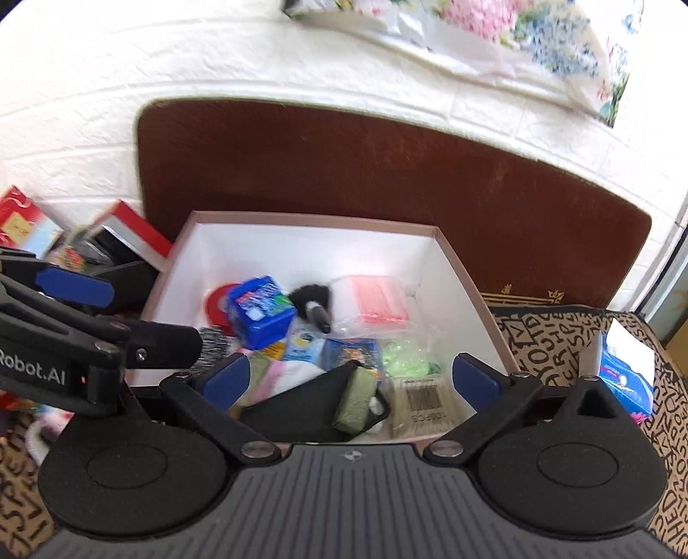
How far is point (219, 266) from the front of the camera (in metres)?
0.372

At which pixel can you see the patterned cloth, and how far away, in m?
[556,343], 0.416 m

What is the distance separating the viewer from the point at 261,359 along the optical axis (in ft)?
0.934

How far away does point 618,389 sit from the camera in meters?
0.292

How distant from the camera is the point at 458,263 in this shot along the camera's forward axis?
335mm

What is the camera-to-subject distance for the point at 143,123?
0.278m

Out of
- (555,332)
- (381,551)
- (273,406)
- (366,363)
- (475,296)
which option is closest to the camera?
(381,551)

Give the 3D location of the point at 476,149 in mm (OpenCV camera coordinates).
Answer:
(145, -151, 336)

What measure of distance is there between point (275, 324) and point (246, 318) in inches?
1.19

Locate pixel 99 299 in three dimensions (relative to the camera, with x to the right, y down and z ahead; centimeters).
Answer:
(-14.2, 1.2, 13.8)

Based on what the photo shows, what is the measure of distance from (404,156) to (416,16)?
16.3 cm

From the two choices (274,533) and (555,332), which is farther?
(555,332)

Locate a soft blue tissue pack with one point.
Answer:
(625, 377)

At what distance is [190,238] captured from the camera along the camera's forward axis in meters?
0.308

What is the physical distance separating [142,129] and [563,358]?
639 mm

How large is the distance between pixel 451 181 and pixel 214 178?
0.915 ft

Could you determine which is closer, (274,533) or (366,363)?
(274,533)

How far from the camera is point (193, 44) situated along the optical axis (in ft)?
0.805

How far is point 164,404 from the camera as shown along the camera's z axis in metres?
0.074
